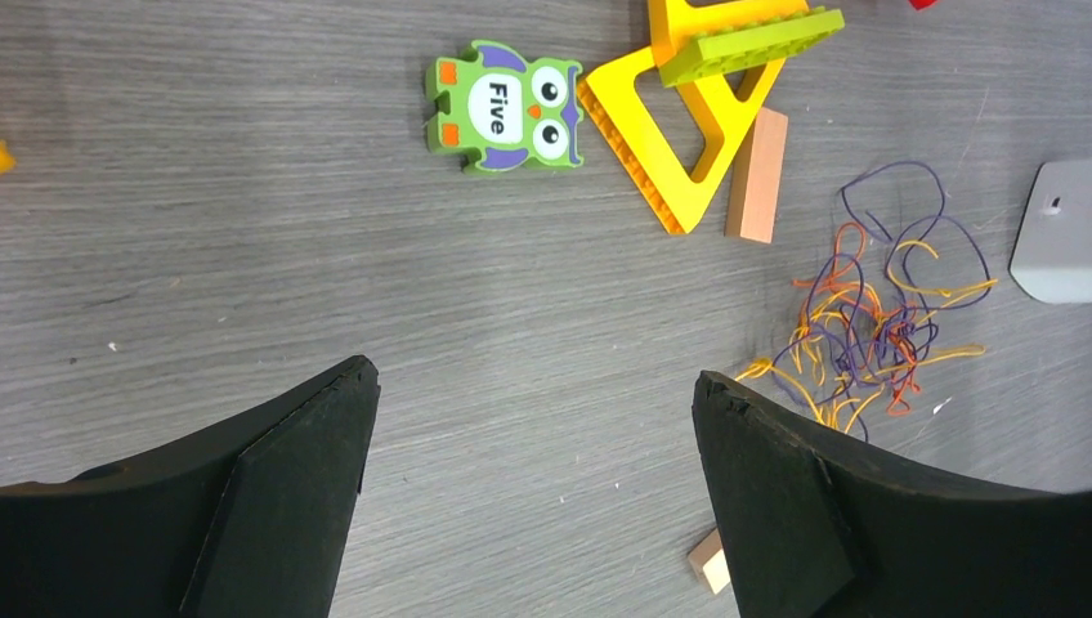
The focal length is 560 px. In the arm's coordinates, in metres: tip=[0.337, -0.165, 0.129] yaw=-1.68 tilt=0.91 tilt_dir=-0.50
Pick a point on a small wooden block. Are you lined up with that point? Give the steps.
Small wooden block: pixel (756, 168)
Spot straight below the gripper: (425, 337)
Gap right in the picture ≈ 0.187 m
Gap up in the picture ≈ 0.090 m
Picture right, in the arm's axes = (cos(yaw), sin(yaw)) = (cos(-1.68), sin(-1.68)) = (-0.109, -0.994)
Picture up, in the arm's axes = (-sin(yaw), cos(yaw)) = (0.994, -0.109)
Move = gap right × picture right + gap up × picture up = 0.187 × (-0.109, -0.994) + 0.090 × (0.994, -0.109) = (0.069, -0.196) m
Target = tip + move = (0.337, -0.165) + (0.069, -0.196) = (0.406, -0.361) m
Distance to move = √(0.069² + (-0.196)²) = 0.208 m
Lined up (within 0.02 m)? 0.208 ≥ 0.02, so no
